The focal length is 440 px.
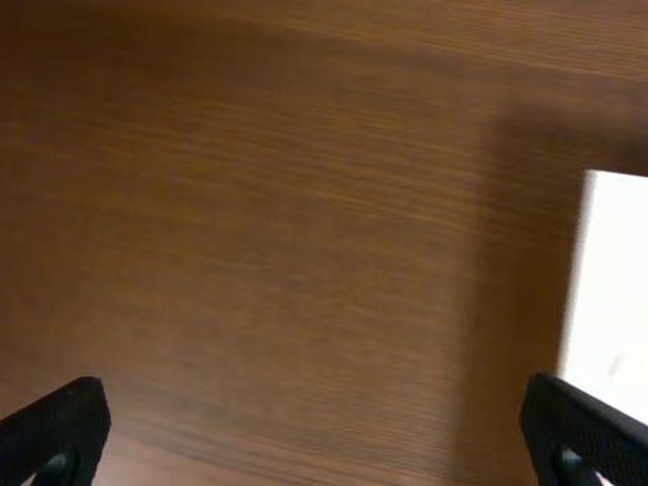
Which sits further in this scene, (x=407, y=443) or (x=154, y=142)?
(x=154, y=142)

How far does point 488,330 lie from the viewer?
0.249 metres

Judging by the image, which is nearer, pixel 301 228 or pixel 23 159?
pixel 301 228

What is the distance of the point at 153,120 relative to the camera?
0.923 ft

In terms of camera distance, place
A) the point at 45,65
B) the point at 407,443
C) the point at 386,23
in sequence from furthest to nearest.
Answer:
1. the point at 45,65
2. the point at 386,23
3. the point at 407,443

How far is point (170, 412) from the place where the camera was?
265 millimetres

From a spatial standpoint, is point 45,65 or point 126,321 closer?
point 126,321

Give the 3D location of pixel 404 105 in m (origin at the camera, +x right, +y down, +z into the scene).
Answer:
(0.048, -0.083, 0.265)

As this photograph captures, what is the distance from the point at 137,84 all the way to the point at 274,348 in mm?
193

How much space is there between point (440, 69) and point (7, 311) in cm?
31.5

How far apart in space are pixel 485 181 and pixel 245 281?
6.06 inches

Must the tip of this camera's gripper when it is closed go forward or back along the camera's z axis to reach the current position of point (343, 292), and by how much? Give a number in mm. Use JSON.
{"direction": "forward", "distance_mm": 164}

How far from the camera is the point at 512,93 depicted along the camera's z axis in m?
0.258

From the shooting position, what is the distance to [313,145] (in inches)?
10.58

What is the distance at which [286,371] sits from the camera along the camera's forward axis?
0.259 meters

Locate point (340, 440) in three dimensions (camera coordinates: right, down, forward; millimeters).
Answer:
(10, 114, 253)

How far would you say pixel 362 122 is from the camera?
0.874 ft

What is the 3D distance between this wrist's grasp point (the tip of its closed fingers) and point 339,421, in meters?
0.173

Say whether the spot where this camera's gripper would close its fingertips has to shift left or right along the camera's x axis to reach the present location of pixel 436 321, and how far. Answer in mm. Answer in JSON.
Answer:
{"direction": "right", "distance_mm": 67}

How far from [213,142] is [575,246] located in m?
0.223

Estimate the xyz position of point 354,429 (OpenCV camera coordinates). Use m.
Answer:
(0.017, 0.108, 0.252)

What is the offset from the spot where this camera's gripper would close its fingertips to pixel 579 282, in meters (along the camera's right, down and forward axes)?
(0.120, -0.016, 0.107)

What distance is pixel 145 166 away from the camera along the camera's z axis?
279 mm

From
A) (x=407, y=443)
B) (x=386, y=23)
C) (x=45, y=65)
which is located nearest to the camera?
(x=407, y=443)

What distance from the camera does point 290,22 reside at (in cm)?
27.7

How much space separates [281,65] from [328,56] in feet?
0.099

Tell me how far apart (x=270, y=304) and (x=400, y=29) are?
18.6 centimetres
